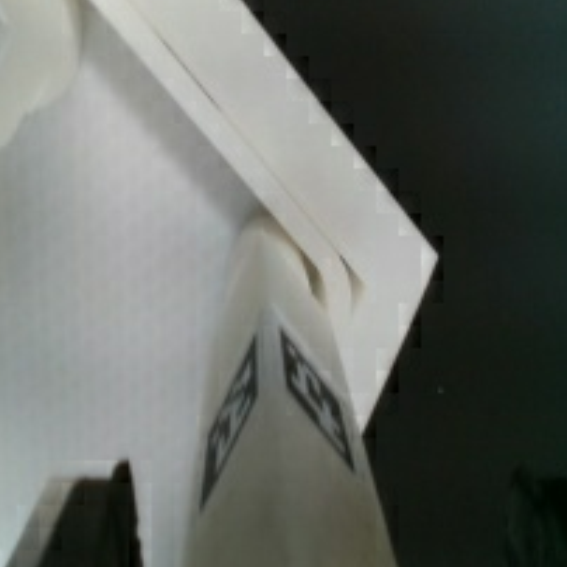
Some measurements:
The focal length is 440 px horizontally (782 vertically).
how far behind the surface at 256,439, depth-wise, is the surface at 35,155? The surface at 35,155 is 8.6 cm farther back.
distance from camera to the surface at 82,32? The camera is 16.5 cm from the surface at 82,32.
How far are the surface at 355,15 and the surface at 256,439 from each other? That's roughly 12.2 cm.
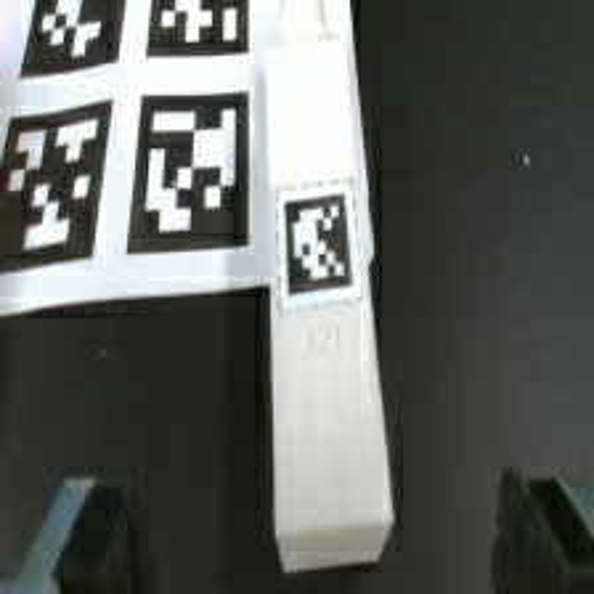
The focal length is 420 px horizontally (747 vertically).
distance from camera to the surface at 388,123? The camera is 18.4 cm from the surface at 388,123.
How far are the surface at 14,253 and the surface at 473,348 from each other? That's roughly 18.0 cm.
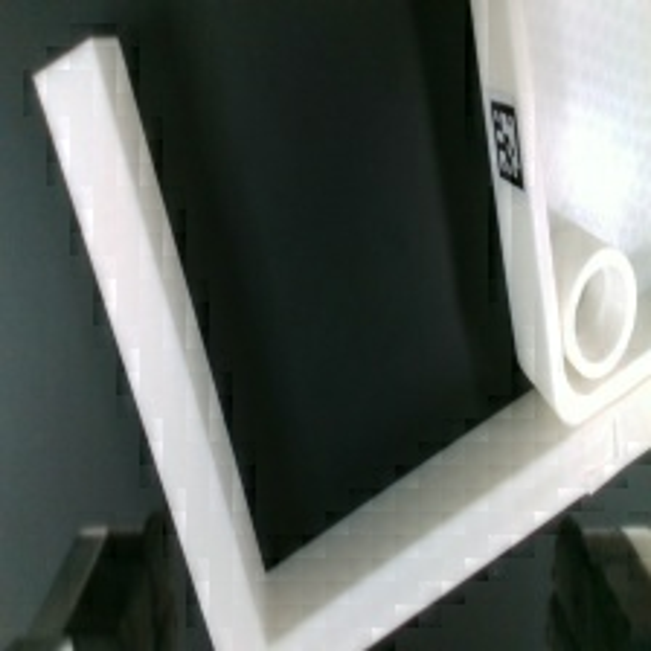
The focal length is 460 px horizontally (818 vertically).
distance from camera to the surface at 588,158? The camera is 21.3 cm from the surface at 588,158.
How far are the surface at 210,597 and the surface at 588,158 from each other? That's roughly 20.1 cm.
